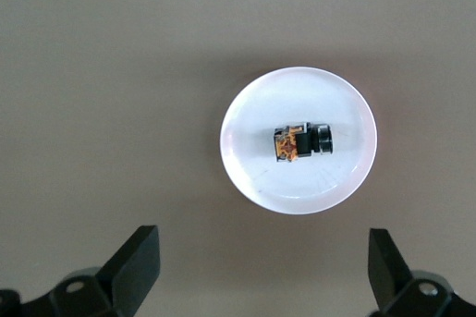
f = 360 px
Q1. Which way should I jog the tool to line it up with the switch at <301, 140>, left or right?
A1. right

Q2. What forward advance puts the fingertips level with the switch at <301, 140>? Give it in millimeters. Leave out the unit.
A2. 247

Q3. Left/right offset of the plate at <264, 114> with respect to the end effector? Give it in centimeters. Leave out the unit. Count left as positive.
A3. 1.8

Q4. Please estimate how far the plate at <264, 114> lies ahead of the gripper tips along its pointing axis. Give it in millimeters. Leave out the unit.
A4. 268

